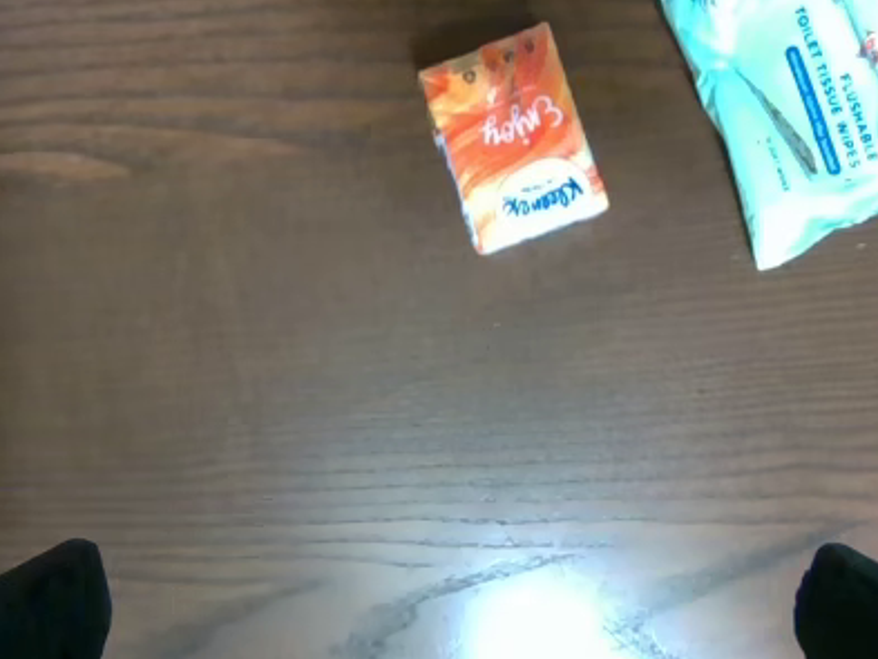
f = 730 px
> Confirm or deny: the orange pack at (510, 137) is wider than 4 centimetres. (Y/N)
Y
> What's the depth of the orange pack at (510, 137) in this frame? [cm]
Roughly 27.1 centimetres.
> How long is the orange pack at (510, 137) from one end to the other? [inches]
2.9 inches, roughly.
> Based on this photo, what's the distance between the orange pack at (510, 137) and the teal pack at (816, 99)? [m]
Approximately 0.125 metres.
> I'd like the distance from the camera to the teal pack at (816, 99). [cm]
Estimated at 28.5 centimetres.
